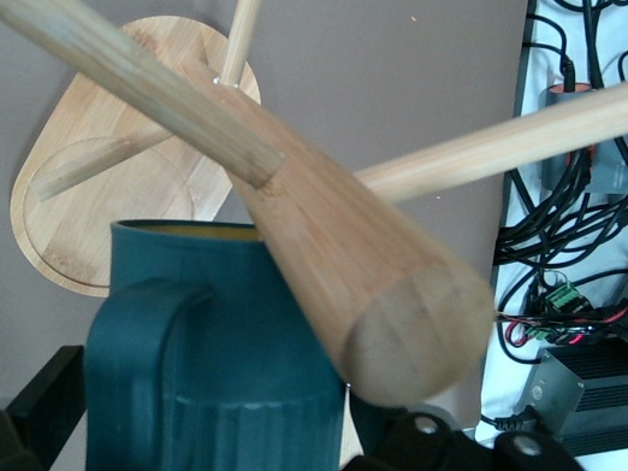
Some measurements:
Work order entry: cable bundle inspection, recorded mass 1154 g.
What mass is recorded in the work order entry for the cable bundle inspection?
1154 g
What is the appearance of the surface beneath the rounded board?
The board rests on a plain, flat grey surface.
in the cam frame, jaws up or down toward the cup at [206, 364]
Up
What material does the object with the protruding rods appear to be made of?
It appears to be made of light-coloured wood.
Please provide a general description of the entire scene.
A wooden stand with several rod-like arms extends across the view, close to a dark teal mug with a handle. Behind them, a light wooden board with rounded edges lies on a grey surface. Black cables and electronic equipment are visible on the right, and dark parts of what appears to be a gripper are seen along the lower edge.
